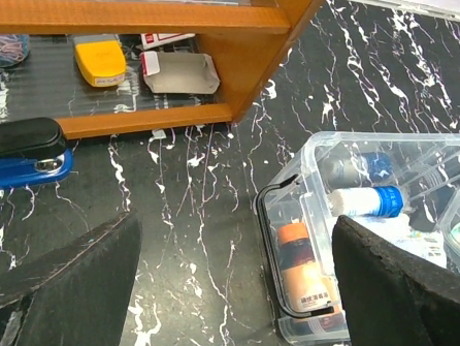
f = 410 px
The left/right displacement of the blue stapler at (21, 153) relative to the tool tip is 16.7 centimetres to the left.
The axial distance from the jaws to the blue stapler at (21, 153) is 12.9 centimetres.
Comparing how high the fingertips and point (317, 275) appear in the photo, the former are higher.
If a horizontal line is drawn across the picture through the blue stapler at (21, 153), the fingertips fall below it.
